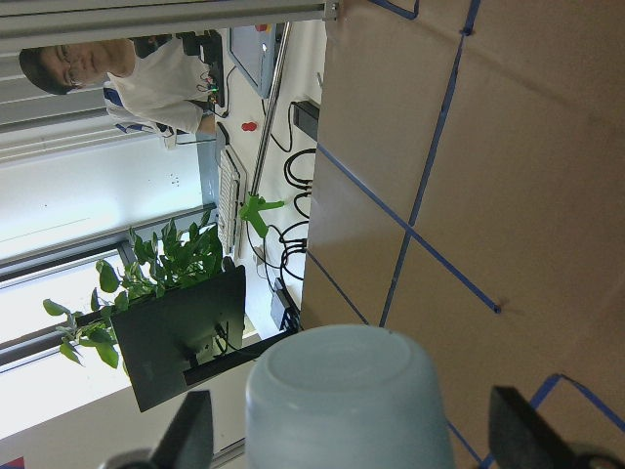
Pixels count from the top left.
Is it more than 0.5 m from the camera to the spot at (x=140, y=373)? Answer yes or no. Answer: yes
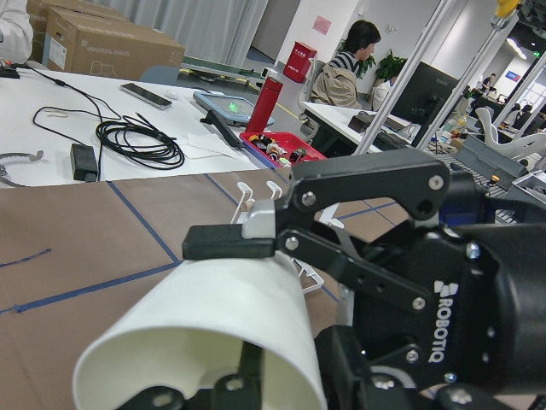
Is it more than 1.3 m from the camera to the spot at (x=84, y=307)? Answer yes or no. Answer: no
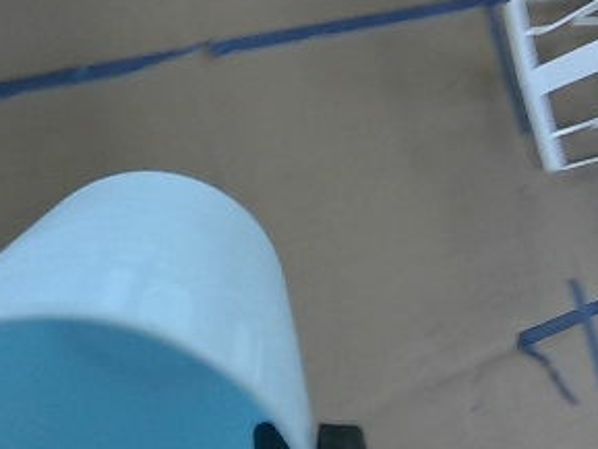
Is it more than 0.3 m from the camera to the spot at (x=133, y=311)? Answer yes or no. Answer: no
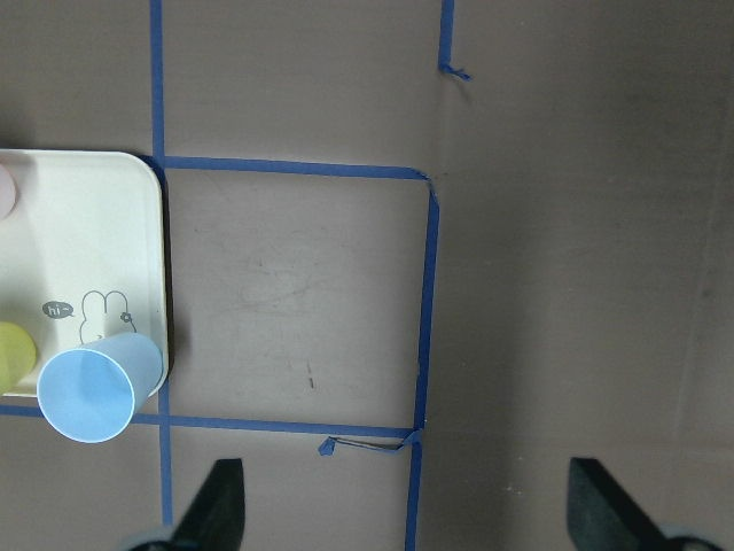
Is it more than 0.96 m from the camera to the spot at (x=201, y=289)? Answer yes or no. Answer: no
